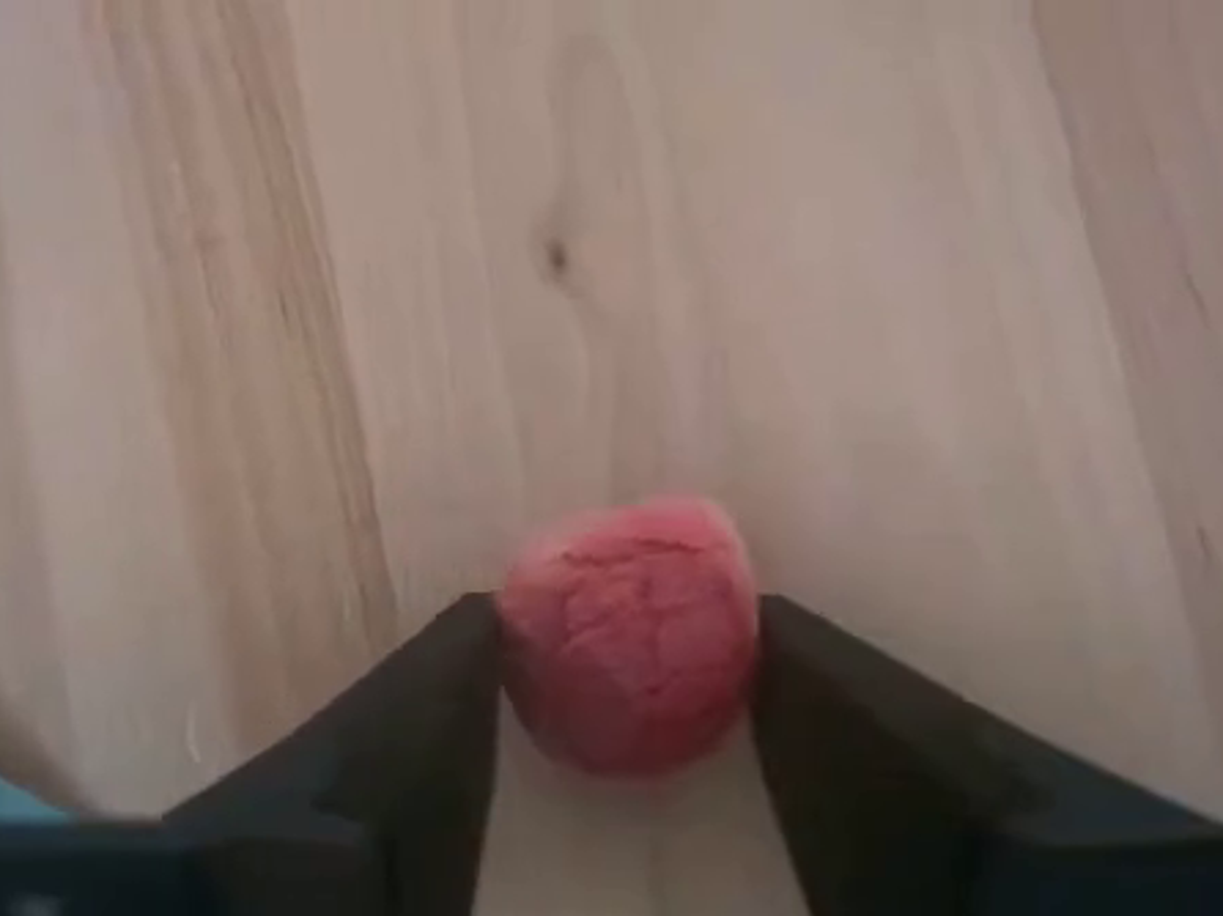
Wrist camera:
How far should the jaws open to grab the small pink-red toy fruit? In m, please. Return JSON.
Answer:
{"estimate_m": 0.027}
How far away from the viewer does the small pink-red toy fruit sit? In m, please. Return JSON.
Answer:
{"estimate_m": 0.090}
